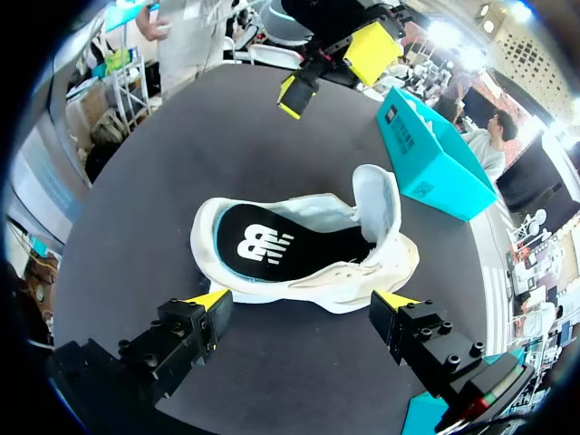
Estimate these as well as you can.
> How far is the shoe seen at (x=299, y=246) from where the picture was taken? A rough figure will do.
18 cm
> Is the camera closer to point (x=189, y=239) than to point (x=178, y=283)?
no
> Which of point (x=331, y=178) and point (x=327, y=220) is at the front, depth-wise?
point (x=327, y=220)
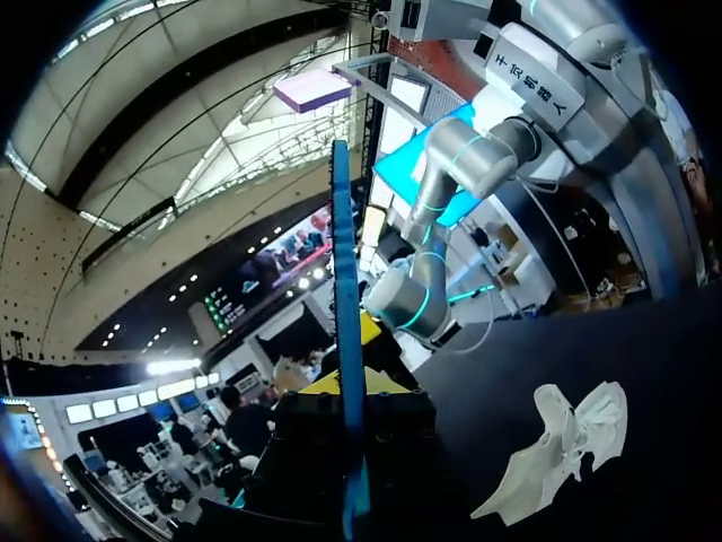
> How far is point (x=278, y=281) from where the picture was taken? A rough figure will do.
648 cm
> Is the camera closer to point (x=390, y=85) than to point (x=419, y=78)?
no
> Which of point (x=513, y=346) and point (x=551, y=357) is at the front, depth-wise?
point (x=551, y=357)
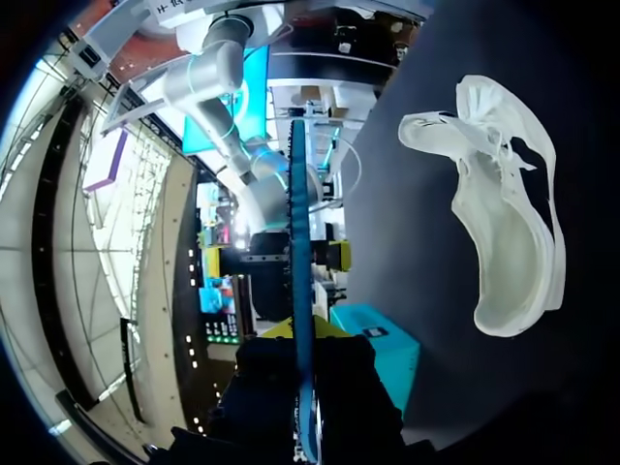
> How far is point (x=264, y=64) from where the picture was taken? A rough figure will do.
115 cm
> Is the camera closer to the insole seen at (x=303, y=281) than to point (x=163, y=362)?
yes
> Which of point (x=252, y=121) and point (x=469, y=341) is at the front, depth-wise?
point (x=469, y=341)
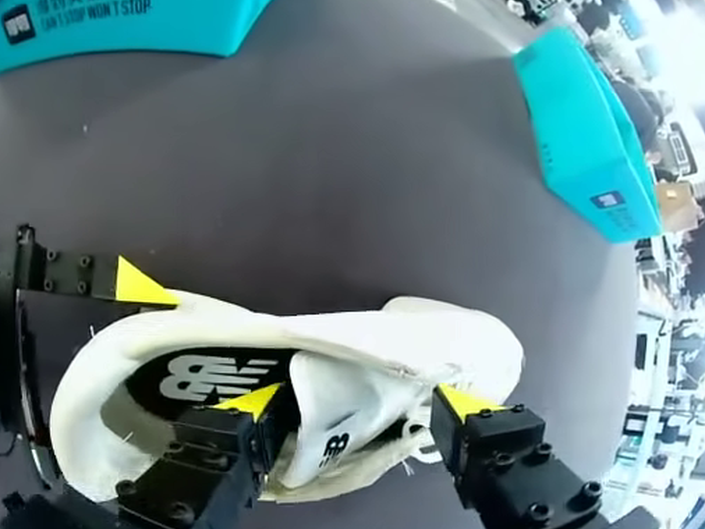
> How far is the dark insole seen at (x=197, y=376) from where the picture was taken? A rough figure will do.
12 cm
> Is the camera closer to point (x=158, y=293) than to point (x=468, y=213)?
yes
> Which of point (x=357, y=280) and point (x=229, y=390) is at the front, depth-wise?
point (x=229, y=390)
